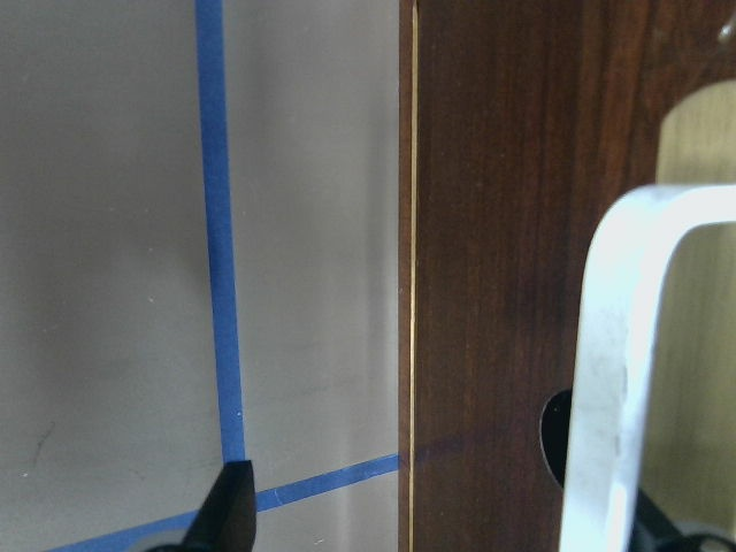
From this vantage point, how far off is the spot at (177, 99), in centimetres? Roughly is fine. 20 cm.
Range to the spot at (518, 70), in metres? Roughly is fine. About 0.17 m.
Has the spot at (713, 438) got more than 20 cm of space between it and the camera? No
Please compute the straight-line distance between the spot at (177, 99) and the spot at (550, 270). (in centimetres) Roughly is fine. Just about 15 cm.
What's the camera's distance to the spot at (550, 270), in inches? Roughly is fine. The camera is 7 in from the spot at (550, 270).
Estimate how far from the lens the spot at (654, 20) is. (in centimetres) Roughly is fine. 13 cm from the camera.
